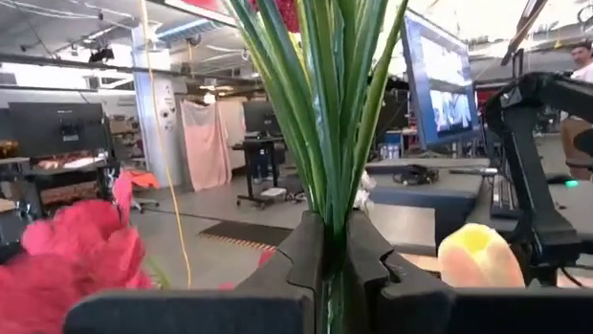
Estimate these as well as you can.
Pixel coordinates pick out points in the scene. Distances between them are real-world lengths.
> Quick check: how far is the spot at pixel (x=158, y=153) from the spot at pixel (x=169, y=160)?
I'd say 21.8 cm.
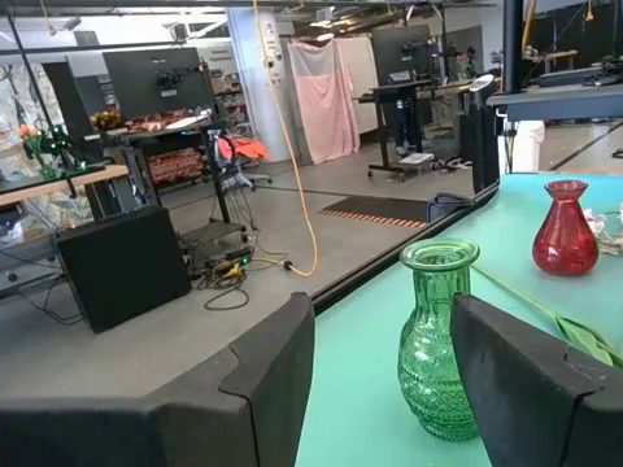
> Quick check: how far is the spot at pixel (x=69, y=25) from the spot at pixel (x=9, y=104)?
I'd say 142.4 cm.
